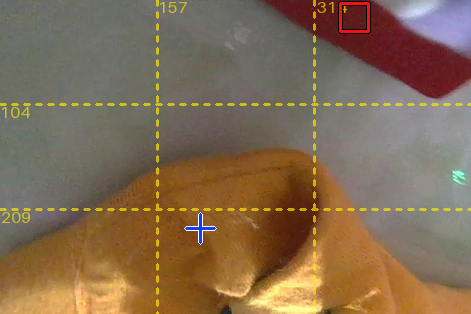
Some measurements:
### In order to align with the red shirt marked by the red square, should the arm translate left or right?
right

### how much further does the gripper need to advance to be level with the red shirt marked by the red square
about 0.006 m

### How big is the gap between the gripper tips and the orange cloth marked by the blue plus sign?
about 0.027 m

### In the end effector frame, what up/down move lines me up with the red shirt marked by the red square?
0.062 m up

